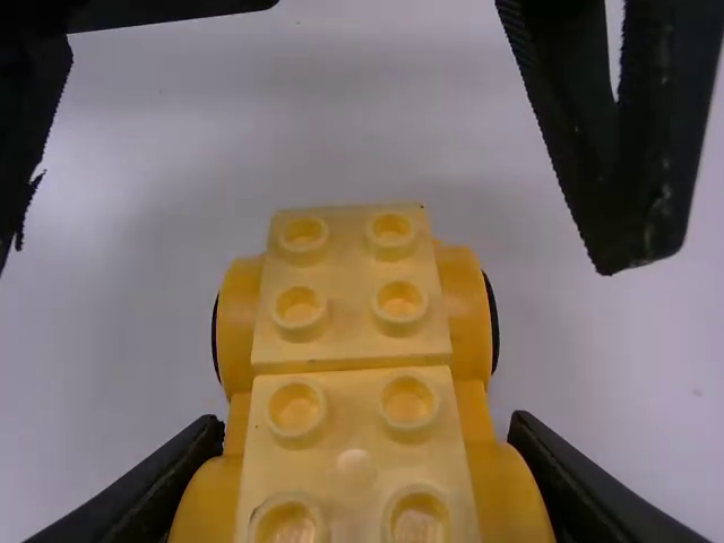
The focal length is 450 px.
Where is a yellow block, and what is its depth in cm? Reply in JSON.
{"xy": [355, 451], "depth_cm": 6.1}
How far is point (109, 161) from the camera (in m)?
0.183
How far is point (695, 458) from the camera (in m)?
0.098
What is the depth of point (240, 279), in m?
0.090
